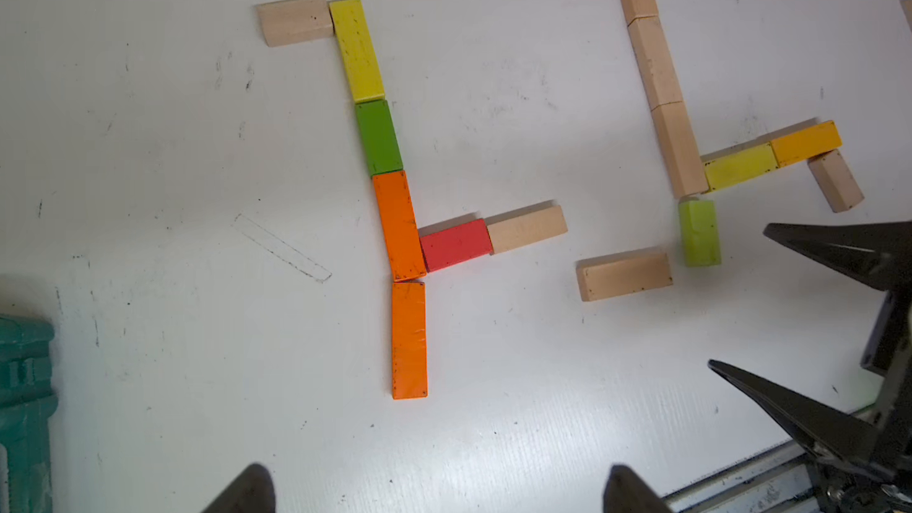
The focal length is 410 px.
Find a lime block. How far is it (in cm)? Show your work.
Position in the image: (699, 232)
Endpoints: (695, 198), (704, 266)
Apparent span = √((704 - 695)² + (266 - 198)²) = 69 px
Actual span ≈ 6.2 cm
Distance from the camera = focal length · actual span / apparent span = 410 · 6.2 / 69 = 36.8 cm
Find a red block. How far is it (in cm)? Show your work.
Position in the image: (454, 244)
Endpoints: (424, 255), (489, 235)
Apparent span = √((489 - 424)² + (255 - 235)²) = 68 px
Actual span ≈ 6.0 cm
Distance from the camera = focal length · actual span / apparent span = 410 · 6.0 / 68 = 36.2 cm
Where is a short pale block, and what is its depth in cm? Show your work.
Position in the image: (296, 20)
Endpoints: (260, 27), (331, 15)
Apparent span = √((331 - 260)² + (27 - 15)²) = 72 px
Actual span ≈ 6.2 cm
Distance from the camera = focal length · actual span / apparent span = 410 · 6.2 / 72 = 35.3 cm
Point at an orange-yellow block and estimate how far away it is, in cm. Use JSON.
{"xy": [805, 142], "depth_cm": 43.6}
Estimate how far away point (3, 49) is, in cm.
33.1
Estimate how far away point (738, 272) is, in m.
0.418
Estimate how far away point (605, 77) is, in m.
0.422
